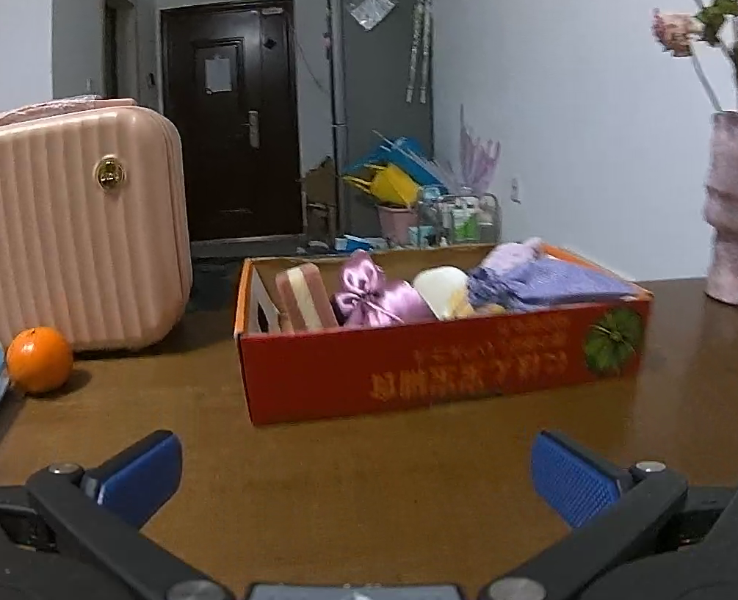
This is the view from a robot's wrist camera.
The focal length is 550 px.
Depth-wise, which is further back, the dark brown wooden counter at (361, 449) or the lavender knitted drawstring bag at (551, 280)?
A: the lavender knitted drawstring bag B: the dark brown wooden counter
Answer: A
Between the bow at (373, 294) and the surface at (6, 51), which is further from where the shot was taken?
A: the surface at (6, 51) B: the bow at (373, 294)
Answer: A
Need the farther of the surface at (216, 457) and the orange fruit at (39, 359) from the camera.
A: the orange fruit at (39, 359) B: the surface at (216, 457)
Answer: A
